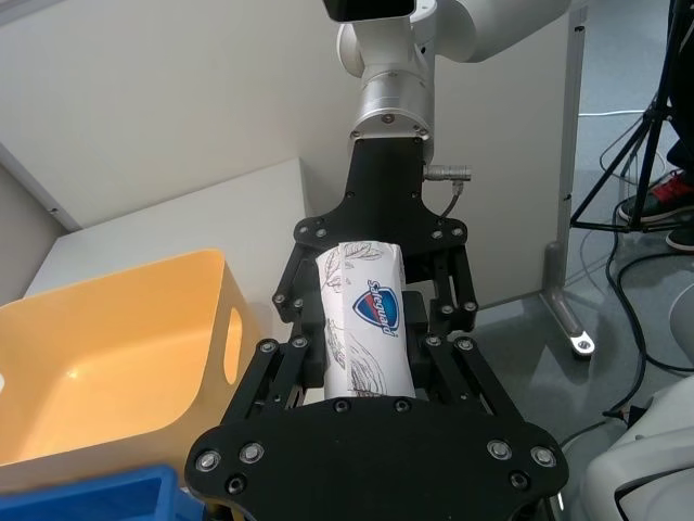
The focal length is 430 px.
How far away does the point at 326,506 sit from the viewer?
9.0 cm

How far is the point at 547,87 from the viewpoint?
87.2 cm

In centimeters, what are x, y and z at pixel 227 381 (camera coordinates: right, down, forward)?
(-10.5, 10.6, 37.6)

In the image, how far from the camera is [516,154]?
0.97 m

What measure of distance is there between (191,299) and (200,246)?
0.22 metres

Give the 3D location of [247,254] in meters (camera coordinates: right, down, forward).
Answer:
(-0.149, -0.010, 0.647)

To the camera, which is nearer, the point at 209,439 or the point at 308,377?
the point at 209,439

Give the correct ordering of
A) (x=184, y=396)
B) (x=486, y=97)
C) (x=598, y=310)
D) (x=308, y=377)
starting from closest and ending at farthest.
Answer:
(x=308, y=377) → (x=184, y=396) → (x=486, y=97) → (x=598, y=310)

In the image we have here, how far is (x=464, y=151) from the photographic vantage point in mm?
939

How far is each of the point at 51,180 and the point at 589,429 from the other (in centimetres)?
123.9

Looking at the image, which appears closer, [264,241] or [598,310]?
[264,241]

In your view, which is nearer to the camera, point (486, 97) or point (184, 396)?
point (184, 396)

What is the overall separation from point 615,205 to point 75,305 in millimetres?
1754

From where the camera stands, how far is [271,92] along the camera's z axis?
0.75 meters

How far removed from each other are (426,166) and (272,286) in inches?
14.04

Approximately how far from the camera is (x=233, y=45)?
691 millimetres

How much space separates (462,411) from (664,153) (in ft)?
6.67

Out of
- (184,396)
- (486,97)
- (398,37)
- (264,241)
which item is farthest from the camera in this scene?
(486,97)

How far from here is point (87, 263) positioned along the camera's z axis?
0.75m

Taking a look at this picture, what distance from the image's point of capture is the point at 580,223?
1487 mm

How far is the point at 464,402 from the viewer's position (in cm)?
12.9

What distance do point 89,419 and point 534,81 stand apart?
0.95 m

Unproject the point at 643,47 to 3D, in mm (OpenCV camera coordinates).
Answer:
(1651, -1185, 2343)
